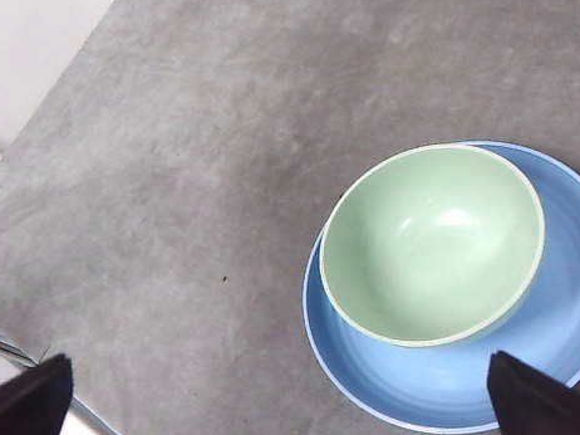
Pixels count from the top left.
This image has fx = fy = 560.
> If I wanted my jaws lined up with the bowl located at column 432, row 244, how far would I slide sideways? Answer in a sentence.
The left/right displacement of the bowl located at column 432, row 244 relative to the tool tip is 10.7 centimeters to the right.
> What is the Euclidean distance from the gripper fingertips to the blue plate located at column 571, row 350? Answer in a sentence.
Distance from the claw tips to the blue plate located at column 571, row 350 is estimated at 25.5 centimeters.
> How far is the bowl located at column 432, row 244 beyond where the jaws currently end, along the gripper axis? Answer in a sentence.
Counting only the direction the gripper points, the bowl located at column 432, row 244 is ahead of the jaw tips by 26.3 centimeters.
